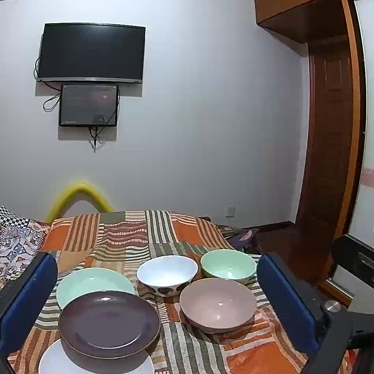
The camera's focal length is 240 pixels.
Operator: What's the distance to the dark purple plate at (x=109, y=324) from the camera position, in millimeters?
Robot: Estimated at 406 mm.
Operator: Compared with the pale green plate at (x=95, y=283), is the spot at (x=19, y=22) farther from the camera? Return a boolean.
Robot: true
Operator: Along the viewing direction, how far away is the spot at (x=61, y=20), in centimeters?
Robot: 128.7 cm, roughly.
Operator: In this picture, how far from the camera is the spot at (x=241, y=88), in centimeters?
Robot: 198.3 cm, roughly.
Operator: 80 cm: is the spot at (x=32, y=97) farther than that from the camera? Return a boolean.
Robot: true
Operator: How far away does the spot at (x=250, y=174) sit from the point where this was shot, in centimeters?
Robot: Approximately 222.2 cm.
